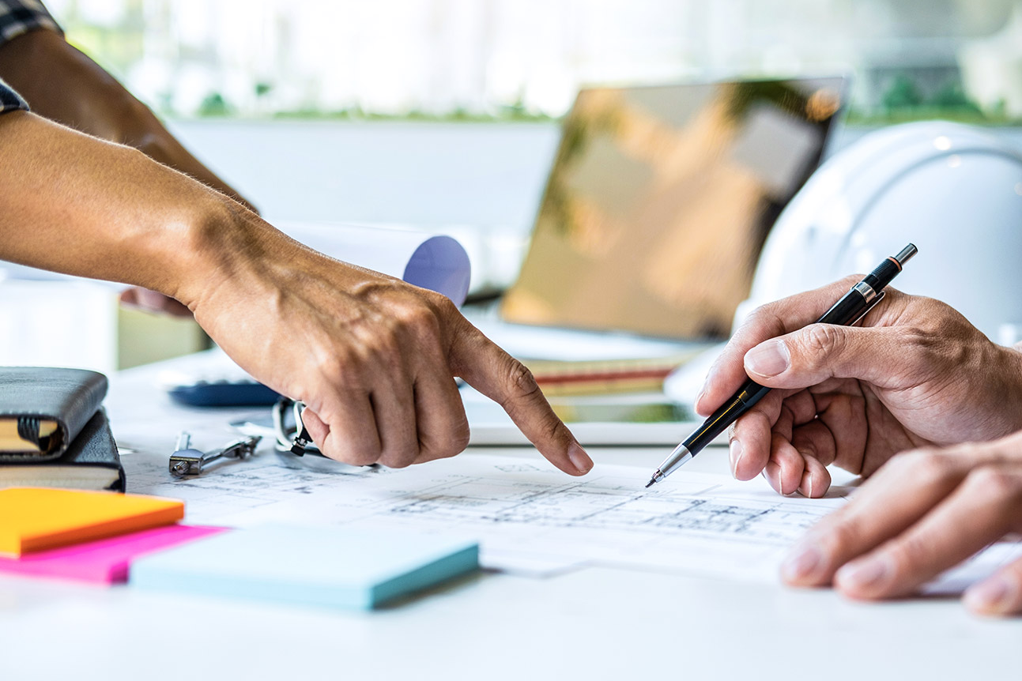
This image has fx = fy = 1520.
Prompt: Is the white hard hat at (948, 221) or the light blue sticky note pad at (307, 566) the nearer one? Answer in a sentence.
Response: I'd say the light blue sticky note pad.

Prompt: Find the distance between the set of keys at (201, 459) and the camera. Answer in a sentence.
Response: It's roughly 26 inches from the lens.

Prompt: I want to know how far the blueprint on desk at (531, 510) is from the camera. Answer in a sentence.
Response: Its depth is about 24 inches.

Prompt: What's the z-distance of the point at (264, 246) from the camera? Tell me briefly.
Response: 25 inches or so.

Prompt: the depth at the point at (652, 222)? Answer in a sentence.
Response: The camera is 46 inches from the point at (652, 222).

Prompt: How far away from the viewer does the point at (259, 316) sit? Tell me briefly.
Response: About 25 inches from the camera.

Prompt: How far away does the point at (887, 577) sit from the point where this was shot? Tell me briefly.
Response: 20 inches.

